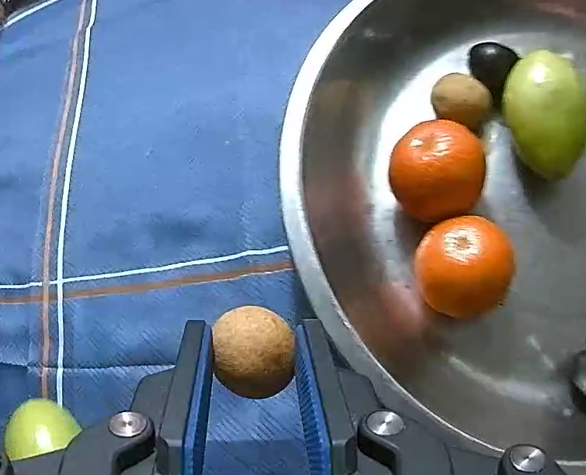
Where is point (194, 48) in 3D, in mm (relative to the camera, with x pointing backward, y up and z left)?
(-241, 103, 53)

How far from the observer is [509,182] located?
0.186m

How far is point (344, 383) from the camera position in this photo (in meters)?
0.097

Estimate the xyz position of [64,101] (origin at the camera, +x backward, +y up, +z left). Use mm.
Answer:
(-254, 81, 137)

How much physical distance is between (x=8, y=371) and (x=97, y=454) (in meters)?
0.182

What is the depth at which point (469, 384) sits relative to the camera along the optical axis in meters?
0.160

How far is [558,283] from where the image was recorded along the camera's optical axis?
0.169 m

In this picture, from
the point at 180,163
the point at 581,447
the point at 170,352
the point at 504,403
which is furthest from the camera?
the point at 180,163

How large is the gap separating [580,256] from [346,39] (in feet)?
0.437

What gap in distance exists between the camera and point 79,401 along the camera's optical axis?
0.193 m

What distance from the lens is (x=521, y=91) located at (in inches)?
6.45

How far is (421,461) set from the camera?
69 mm

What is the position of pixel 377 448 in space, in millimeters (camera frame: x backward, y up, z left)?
(-75, -36, -15)

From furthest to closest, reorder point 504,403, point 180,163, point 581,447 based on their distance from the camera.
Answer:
point 180,163, point 504,403, point 581,447

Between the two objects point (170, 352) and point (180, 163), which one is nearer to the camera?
point (170, 352)

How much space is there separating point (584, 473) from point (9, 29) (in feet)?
1.420

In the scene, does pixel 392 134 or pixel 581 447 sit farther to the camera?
pixel 392 134

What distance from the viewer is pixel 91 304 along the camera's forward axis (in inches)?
8.16

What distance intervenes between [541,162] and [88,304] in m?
0.205

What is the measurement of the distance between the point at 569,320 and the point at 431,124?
94 millimetres

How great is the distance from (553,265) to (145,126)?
0.666ft

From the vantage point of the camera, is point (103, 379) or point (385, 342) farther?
point (103, 379)

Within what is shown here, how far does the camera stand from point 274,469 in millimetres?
168
